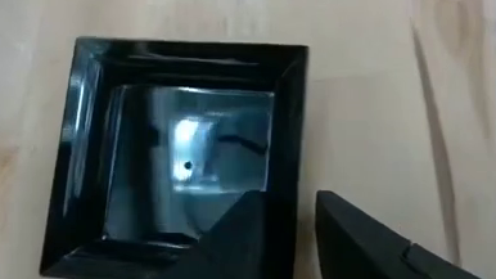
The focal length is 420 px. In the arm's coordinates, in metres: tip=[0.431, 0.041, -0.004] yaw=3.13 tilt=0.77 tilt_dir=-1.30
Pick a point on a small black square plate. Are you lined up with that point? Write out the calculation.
Small black square plate: at (176, 165)
Going straight down, the gripper lands at: (298, 213)
Offset right in the picture ≈ -0.032 m
Offset up in the picture ≈ 0.013 m
Picture right, in the arm's axes = (cos(yaw), sin(yaw)) = (cos(3.13), sin(3.13)) = (-1.000, 0.012)
Picture up, in the arm's axes = (-sin(yaw), cos(yaw)) = (-0.012, -1.000)
Move = offset right · picture right + offset up · picture up = -0.032 · (-1.000, 0.012) + 0.013 · (-0.012, -1.000) = (0.032, -0.013) m
Goal = tip + move = (0.431, 0.041) + (0.032, -0.013) = (0.463, 0.028) m
Distance to move = √(0.032² + (-0.013)²) = 0.035 m
Lined up (within 0.02 m)? 0.035 ≥ 0.02, so no
